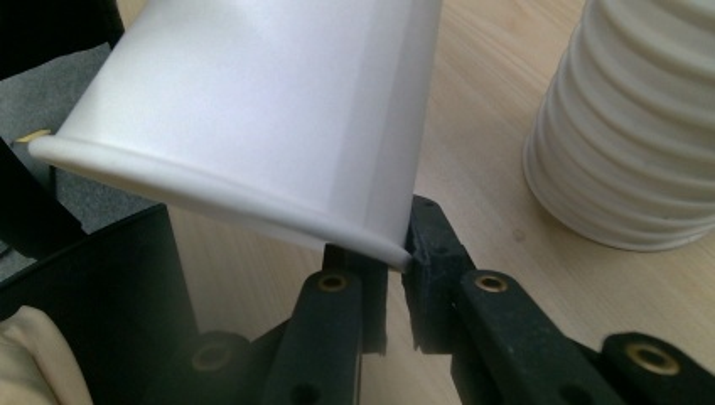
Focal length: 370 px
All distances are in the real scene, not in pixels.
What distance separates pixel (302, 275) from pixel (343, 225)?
approx 11.0 cm
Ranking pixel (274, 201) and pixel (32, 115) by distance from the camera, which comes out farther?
The more distant is pixel (32, 115).
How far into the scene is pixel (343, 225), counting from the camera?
Its depth is about 7.1 cm.
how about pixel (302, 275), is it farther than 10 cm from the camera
Yes
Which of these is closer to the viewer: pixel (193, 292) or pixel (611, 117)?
Pixel (611, 117) is closer.
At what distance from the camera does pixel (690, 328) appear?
I'd estimate 14.2 cm.
